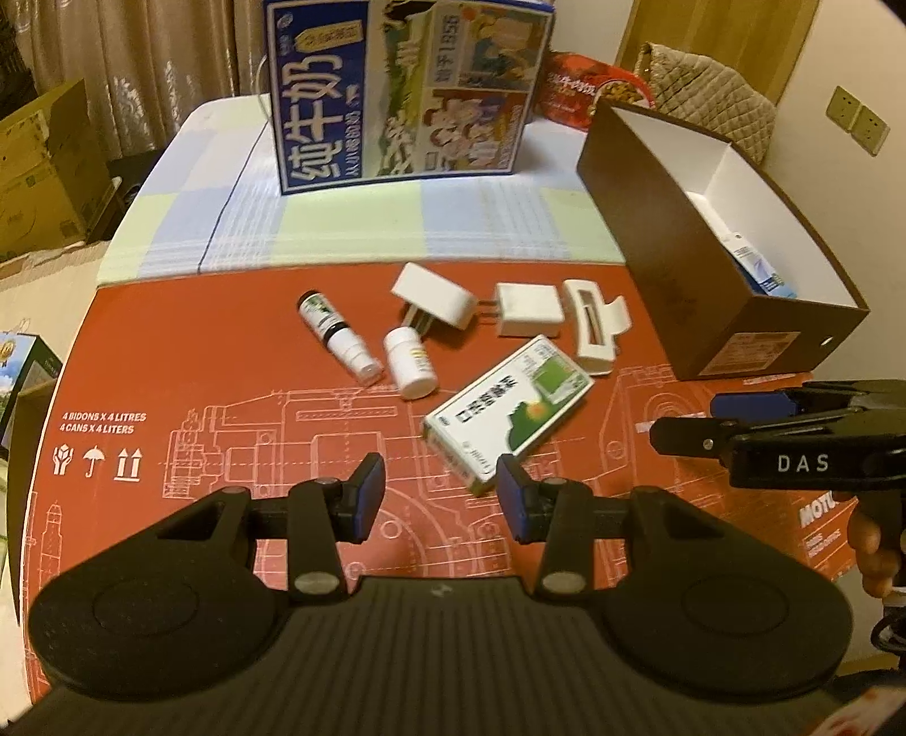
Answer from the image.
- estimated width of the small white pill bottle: 1.1 inches
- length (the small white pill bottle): 2.1 inches
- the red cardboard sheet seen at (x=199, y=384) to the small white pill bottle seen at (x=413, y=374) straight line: 6.5 inches
